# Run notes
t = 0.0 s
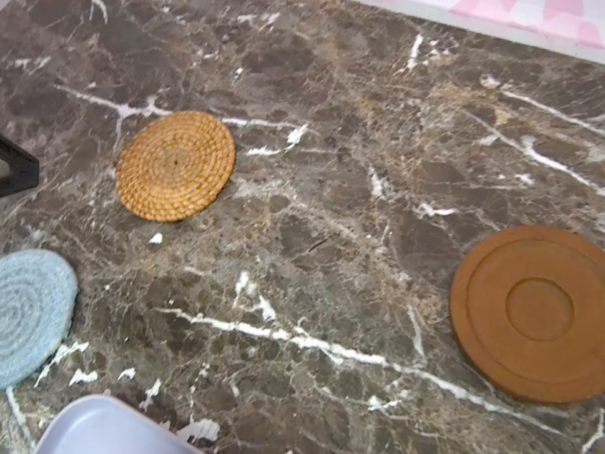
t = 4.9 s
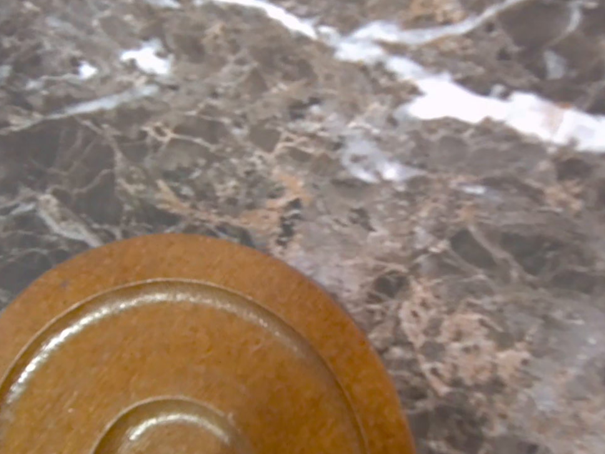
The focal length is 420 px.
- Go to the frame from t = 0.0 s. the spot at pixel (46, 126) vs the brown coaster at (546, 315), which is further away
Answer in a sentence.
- Of the pair the spot at pixel (46, 126) and the brown coaster at (546, 315), the one farther out is the spot at pixel (46, 126).
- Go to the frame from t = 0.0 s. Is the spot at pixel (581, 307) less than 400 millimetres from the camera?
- Yes.
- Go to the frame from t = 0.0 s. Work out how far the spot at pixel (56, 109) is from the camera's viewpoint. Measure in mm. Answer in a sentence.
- Relative to the camera, the spot at pixel (56, 109) sits at a depth of 437 millimetres.
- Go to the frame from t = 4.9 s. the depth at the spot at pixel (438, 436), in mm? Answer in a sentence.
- The spot at pixel (438, 436) appears at a camera distance of 94 millimetres.
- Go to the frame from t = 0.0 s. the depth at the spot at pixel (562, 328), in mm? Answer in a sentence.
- The depth of the spot at pixel (562, 328) is 251 millimetres.
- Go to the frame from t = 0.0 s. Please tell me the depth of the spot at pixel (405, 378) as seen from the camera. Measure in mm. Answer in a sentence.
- The camera depth at the spot at pixel (405, 378) is 261 millimetres.
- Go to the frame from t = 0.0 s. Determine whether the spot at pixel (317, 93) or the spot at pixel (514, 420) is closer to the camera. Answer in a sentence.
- In the comparison between the spot at pixel (317, 93) and the spot at pixel (514, 420), the closer to the camera is the spot at pixel (514, 420).
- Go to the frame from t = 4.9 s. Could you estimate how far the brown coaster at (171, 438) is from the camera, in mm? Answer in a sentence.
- The distance between the lens and the brown coaster at (171, 438) is 90 millimetres.
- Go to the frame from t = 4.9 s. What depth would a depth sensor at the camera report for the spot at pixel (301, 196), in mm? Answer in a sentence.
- The camera sees the spot at pixel (301, 196) at a depth of 104 millimetres.
